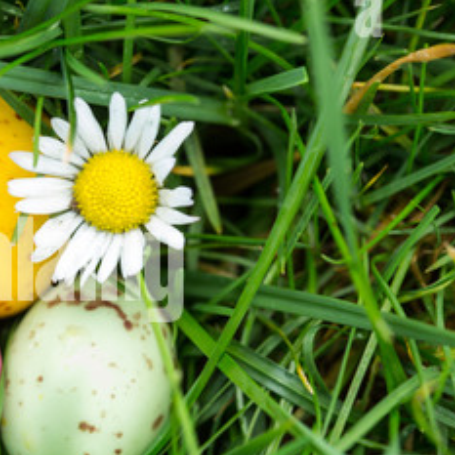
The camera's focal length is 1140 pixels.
Relative to the camera, the green speckled egg at pixel column 82, row 391 sits at a depth of 137 mm.
The range from the camera to the daisy flower is 138 mm.
The depth of point column 18, row 409 is 142 mm.
The camera sees point column 30, row 252 at a depth of 144 mm.
A straight line from the green speckled egg at pixel column 82, row 391 to the yellow flower center at pixel column 116, row 192 would be 24 mm long.
The scene depth at the white daisy petal at pixel column 43, row 165 is 139 mm.
From the viewpoint of this photo, the yellow flower center is 138 mm away.
Between point column 264, row 198 and point column 18, row 409, the distance is 48 mm.
